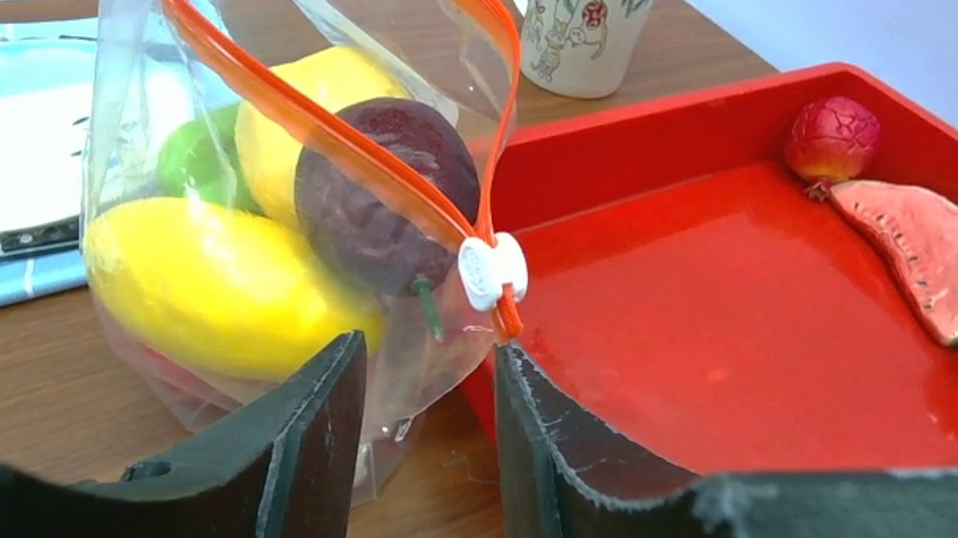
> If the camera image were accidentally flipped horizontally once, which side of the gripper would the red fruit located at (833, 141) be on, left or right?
left
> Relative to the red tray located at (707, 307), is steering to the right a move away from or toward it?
toward
